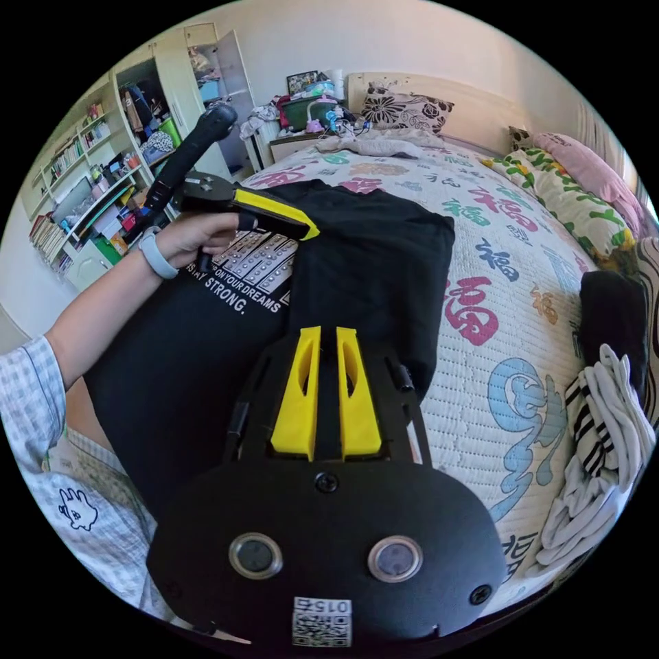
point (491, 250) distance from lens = 259 mm
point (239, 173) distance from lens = 1962 mm
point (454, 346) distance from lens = 193 mm
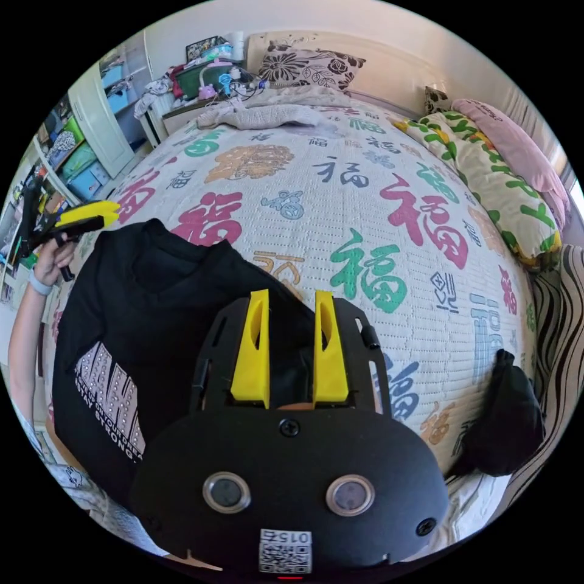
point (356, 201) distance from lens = 270 mm
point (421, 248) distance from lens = 240 mm
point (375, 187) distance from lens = 289 mm
